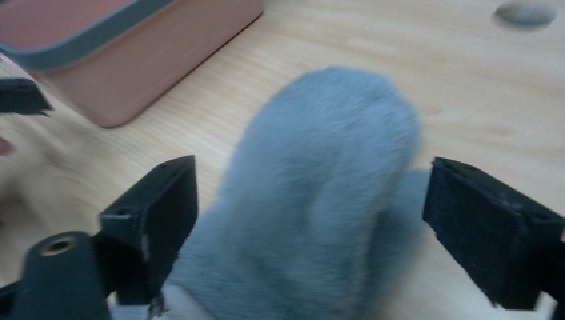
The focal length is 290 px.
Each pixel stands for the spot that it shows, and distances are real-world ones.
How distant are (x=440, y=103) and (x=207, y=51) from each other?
9.36 inches

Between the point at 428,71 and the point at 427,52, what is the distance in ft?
0.097

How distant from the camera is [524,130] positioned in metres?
0.213

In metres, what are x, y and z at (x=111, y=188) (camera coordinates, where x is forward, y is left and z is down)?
(0.234, 0.139, 0.024)

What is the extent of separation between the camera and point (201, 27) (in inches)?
11.60

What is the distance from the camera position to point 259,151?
0.541 feet

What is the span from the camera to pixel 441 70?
0.263 metres

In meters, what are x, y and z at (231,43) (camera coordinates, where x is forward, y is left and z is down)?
(0.336, 0.059, -0.135)

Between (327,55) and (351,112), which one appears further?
(327,55)

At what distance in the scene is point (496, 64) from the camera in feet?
0.845

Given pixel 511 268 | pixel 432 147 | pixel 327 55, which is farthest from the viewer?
pixel 327 55

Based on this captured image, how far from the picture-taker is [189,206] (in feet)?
0.296

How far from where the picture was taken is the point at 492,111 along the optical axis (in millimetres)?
227

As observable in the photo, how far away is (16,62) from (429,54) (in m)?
0.350

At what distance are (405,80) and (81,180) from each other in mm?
296

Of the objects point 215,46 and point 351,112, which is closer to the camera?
point 351,112

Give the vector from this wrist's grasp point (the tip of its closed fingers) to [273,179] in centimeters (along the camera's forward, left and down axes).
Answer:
(4.2, 1.3, 0.4)

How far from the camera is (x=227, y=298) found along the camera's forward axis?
14.3 centimetres

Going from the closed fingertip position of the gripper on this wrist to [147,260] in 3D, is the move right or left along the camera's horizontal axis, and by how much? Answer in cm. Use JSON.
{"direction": "left", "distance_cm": 4.0}

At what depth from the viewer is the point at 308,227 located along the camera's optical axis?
0.459ft

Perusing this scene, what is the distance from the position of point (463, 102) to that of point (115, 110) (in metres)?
0.302

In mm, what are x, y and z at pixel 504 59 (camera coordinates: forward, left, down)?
(260, -201, -91)

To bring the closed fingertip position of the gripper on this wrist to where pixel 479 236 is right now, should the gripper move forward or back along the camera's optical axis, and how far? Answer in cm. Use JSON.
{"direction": "back", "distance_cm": 4.0}

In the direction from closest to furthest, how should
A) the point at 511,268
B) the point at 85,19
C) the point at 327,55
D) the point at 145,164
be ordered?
the point at 511,268, the point at 145,164, the point at 327,55, the point at 85,19

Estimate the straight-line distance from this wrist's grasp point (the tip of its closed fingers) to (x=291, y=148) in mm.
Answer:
47

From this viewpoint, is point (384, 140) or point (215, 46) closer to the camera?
point (384, 140)

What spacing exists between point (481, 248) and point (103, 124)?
30.0 centimetres
